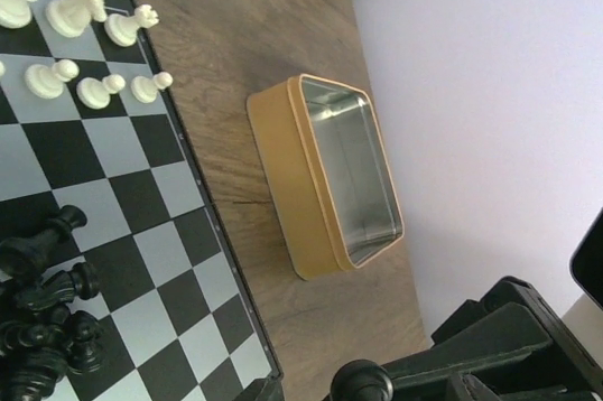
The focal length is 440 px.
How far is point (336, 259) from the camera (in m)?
0.393
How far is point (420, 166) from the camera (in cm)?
77.6
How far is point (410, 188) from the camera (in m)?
0.784
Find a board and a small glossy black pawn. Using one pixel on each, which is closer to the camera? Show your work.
Board: pixel (185, 339), depth ≈ 25.7 cm
Small glossy black pawn: pixel (24, 255), depth ≈ 17.4 cm
Compare the depths: 17.4 < 25.7
Answer: small glossy black pawn
